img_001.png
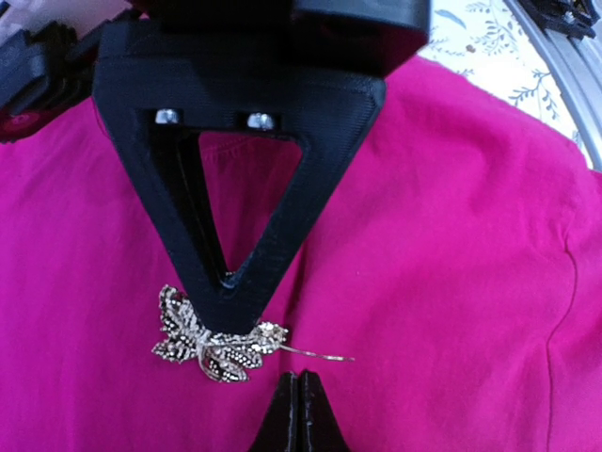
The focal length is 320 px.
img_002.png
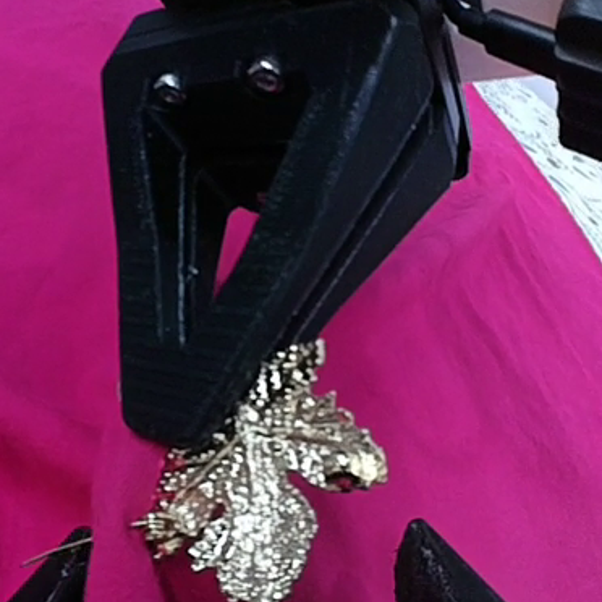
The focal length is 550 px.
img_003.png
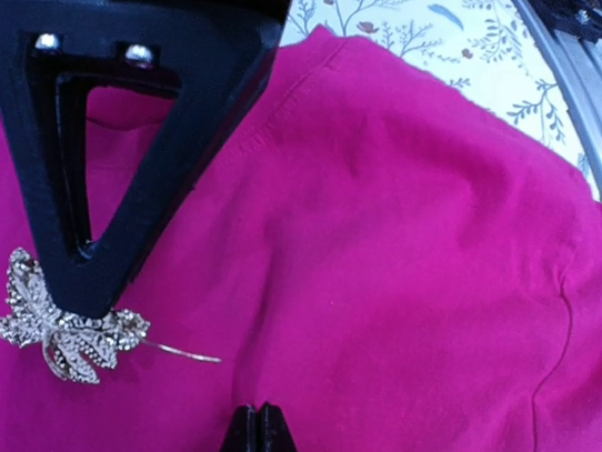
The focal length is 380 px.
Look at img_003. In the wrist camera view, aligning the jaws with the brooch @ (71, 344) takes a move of 5 centimeters to the left and 2 centimeters up.
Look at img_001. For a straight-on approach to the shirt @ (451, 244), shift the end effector 6 centimeters to the right and 3 centimeters up.
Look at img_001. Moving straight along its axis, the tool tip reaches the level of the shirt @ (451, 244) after 3 centimeters.
